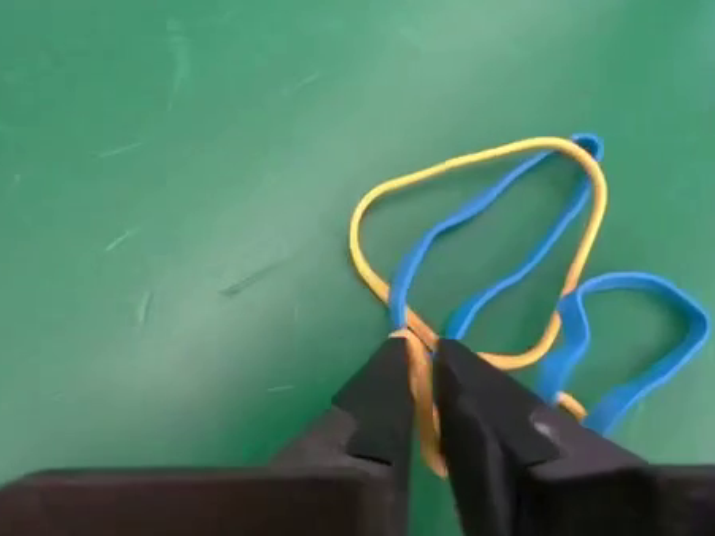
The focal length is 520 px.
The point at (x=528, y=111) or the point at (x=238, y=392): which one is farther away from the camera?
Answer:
Checking the point at (x=528, y=111) against the point at (x=238, y=392), the farther from the camera turns out to be the point at (x=528, y=111).
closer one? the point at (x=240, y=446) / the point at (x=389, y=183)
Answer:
Comparing how far the point at (x=240, y=446) and the point at (x=389, y=183) are from the camera, the nearer is the point at (x=240, y=446).
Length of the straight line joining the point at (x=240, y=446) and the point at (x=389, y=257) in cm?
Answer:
The distance separating the point at (x=240, y=446) and the point at (x=389, y=257) is roughly 5.6 cm.
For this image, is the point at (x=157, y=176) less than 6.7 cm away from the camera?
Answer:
No
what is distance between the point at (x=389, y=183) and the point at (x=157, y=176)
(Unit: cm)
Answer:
Taking depth into account, the point at (x=389, y=183) and the point at (x=157, y=176) are 5.6 cm apart.
